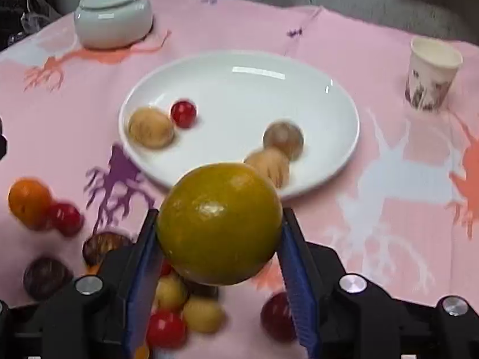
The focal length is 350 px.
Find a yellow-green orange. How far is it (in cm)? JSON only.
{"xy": [219, 221], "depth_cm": 9.3}
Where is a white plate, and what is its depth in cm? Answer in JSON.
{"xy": [238, 90], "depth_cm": 44.4}
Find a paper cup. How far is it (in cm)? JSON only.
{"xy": [434, 64], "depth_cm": 34.9}
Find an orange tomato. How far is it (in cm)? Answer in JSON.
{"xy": [28, 196], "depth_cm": 27.3}
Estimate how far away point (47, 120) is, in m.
0.406
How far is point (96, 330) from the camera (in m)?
0.066
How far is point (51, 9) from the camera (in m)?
1.245
